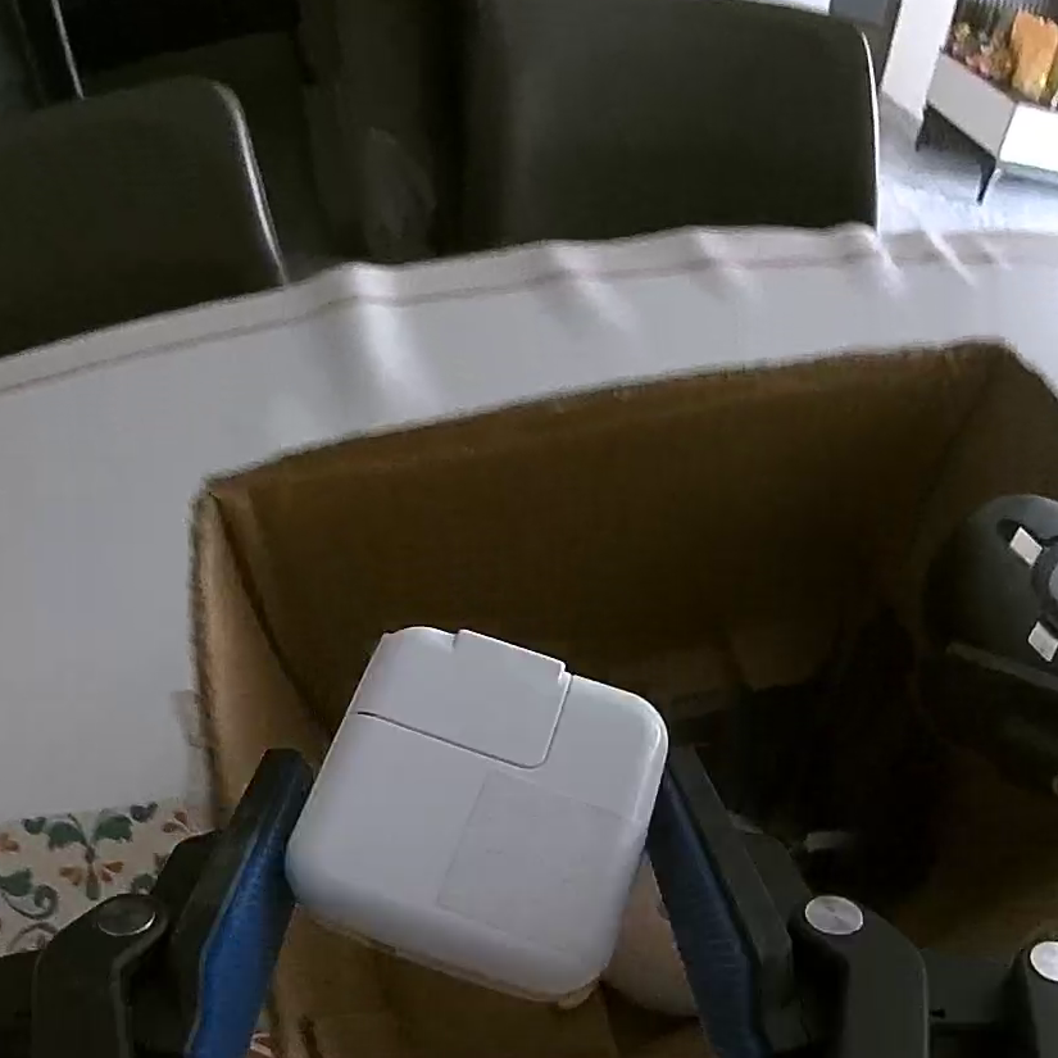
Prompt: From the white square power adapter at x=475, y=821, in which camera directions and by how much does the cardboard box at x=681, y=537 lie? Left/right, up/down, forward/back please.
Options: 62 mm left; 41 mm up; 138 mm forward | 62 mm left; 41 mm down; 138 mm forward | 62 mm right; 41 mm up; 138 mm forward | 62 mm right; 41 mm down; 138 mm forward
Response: 62 mm right; 41 mm up; 138 mm forward

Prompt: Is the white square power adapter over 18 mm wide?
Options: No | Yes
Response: Yes

